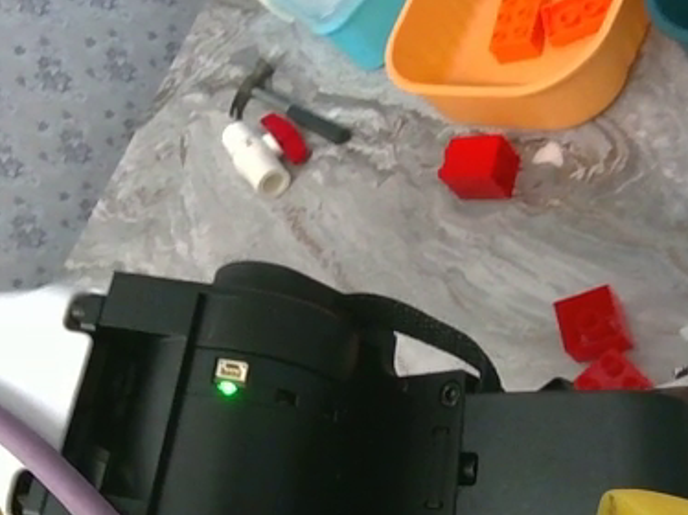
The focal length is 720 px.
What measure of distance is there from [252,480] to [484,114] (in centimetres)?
37.7

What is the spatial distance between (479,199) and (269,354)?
1.152ft

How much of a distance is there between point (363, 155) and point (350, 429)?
42.1 centimetres

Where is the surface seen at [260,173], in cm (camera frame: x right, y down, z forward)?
(-7.1, -7.1, 60.4)

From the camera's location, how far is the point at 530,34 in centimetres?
50.6

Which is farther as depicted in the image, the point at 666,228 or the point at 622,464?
the point at 666,228

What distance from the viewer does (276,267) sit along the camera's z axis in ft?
0.647

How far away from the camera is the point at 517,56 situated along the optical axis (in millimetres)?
521

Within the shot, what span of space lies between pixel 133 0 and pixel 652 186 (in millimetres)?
672

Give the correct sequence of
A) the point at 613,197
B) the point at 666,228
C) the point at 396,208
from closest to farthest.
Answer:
the point at 666,228 → the point at 613,197 → the point at 396,208

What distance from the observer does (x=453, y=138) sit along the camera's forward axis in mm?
493

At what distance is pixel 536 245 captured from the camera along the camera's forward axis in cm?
45.8

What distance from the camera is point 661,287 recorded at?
0.403 m

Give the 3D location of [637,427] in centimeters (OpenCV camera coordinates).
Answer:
(6.0, 3.5, 15.1)

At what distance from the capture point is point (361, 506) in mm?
190

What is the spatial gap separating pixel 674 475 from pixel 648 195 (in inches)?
12.41

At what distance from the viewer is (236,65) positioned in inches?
29.88

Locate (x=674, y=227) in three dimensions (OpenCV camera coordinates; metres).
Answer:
(0.184, -0.017, 0.413)

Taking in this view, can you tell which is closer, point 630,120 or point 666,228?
point 666,228

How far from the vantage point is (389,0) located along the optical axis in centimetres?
56.9

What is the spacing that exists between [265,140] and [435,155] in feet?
0.535

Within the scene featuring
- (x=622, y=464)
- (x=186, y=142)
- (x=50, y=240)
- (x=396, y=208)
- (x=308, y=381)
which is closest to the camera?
(x=622, y=464)

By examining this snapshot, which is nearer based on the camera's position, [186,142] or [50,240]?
[186,142]
